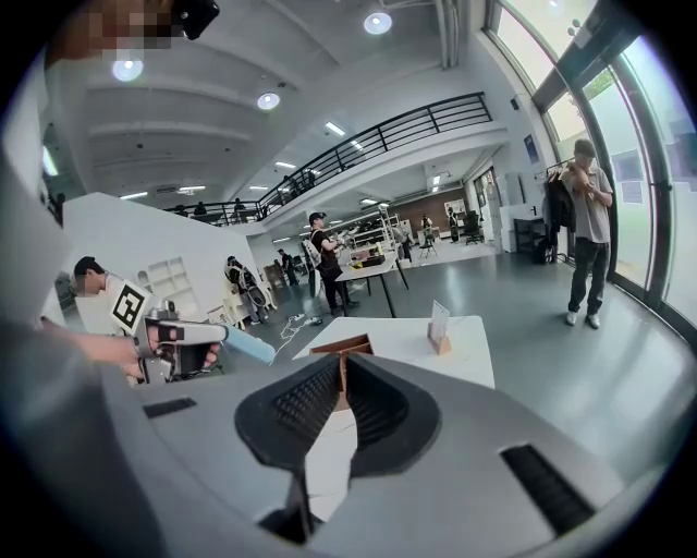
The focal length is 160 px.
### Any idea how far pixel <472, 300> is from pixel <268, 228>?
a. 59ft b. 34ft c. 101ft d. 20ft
d

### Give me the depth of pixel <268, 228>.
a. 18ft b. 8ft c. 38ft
a

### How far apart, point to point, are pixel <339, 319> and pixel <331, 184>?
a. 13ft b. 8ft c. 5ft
a

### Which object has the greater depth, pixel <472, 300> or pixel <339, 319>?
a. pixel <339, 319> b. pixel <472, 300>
b

